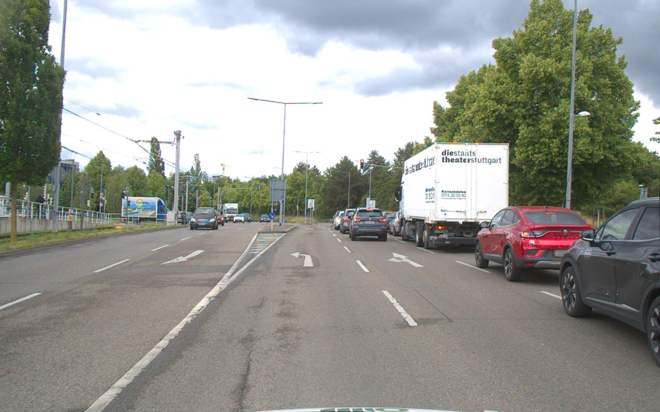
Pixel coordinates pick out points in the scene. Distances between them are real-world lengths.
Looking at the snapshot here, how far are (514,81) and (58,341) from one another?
2841cm

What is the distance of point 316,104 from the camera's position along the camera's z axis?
2090 inches

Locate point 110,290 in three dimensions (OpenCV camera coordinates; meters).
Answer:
(-3.99, 1.48, 9.82)

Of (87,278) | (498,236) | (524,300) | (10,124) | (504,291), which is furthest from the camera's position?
(10,124)

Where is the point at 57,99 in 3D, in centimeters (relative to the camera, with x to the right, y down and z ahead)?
(-973, -347, 1946)

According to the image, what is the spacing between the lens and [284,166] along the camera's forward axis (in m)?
52.2

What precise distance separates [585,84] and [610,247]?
22120 millimetres

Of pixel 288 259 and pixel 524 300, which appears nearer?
pixel 524 300

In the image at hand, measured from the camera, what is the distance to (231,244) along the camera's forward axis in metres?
22.3

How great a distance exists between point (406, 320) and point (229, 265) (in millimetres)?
7589

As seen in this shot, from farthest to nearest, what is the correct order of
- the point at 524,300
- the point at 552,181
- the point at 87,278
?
the point at 552,181 → the point at 87,278 → the point at 524,300

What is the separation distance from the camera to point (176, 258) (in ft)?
53.3

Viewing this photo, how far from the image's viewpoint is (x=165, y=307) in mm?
8218

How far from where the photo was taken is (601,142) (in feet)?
89.4

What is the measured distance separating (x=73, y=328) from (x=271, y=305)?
2847 millimetres

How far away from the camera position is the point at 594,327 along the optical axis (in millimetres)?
7161

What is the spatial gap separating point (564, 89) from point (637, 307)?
76.1 feet

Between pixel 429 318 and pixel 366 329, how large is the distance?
99 centimetres

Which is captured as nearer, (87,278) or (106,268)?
(87,278)

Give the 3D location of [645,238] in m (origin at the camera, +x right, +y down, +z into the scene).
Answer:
(3.43, 0.38, 6.15)

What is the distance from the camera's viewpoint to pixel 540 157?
26349mm

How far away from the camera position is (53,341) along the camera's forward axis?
20.4 ft

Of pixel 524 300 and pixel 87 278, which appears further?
pixel 87 278
